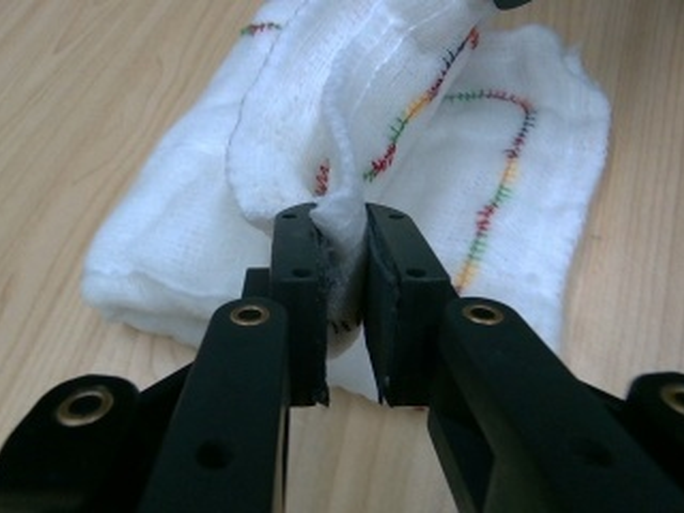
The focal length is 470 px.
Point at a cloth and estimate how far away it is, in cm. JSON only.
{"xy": [413, 112], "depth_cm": 11.9}
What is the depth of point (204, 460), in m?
0.051
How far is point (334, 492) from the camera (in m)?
0.126
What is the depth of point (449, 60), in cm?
12.4
